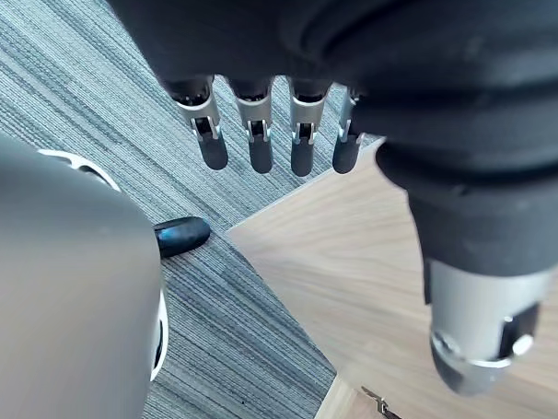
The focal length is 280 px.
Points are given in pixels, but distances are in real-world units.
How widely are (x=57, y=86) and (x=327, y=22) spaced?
69.7cm

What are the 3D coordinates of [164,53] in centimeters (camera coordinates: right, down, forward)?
(-2.6, -3.6, 6.8)

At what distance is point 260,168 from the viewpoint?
0.186 metres

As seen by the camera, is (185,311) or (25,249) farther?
(185,311)

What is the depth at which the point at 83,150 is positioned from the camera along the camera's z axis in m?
0.555

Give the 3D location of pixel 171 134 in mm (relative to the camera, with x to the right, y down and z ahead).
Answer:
(-228, -159, 619)

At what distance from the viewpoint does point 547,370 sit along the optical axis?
154 millimetres

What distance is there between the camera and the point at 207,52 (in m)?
0.064

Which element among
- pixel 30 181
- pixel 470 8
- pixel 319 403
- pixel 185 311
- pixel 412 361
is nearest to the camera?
pixel 470 8

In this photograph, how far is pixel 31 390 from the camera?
0.400 feet

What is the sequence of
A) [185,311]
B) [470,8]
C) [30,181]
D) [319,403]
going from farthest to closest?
1. [319,403]
2. [185,311]
3. [30,181]
4. [470,8]

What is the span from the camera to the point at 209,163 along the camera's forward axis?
16.3cm

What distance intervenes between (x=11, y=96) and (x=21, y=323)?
60.1 cm

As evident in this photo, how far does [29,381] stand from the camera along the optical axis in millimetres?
122

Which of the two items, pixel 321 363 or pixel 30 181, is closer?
pixel 30 181

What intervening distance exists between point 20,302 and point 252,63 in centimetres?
14.8

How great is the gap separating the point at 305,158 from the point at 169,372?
553 mm

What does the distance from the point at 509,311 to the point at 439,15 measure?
0.167 feet

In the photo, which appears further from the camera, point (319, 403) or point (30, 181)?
point (319, 403)

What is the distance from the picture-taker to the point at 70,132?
1.813 ft

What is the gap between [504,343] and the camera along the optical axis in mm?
54

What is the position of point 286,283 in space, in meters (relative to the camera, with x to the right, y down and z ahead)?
(0.014, 0.122, 0.458)

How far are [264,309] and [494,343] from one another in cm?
60.2
